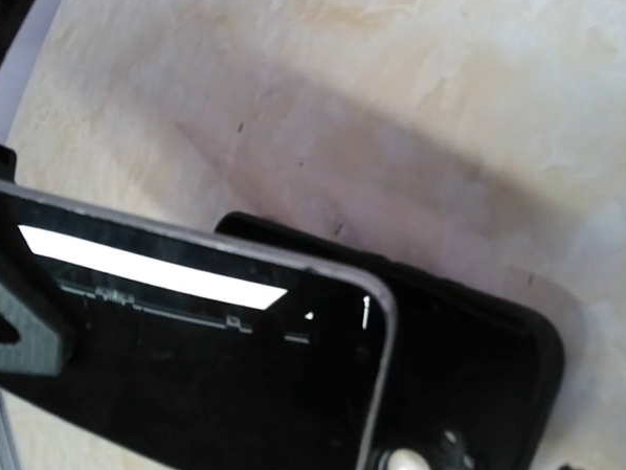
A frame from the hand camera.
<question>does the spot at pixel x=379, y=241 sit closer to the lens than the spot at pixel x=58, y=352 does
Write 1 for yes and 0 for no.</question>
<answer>0</answer>
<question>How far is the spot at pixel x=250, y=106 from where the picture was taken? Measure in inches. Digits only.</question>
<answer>9.7</answer>
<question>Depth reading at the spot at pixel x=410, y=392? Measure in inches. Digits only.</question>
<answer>6.1</answer>
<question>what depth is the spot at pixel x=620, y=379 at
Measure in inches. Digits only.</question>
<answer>4.6</answer>
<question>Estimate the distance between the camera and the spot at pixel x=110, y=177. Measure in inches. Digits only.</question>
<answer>13.5</answer>
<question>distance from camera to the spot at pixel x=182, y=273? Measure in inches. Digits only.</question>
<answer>5.0</answer>
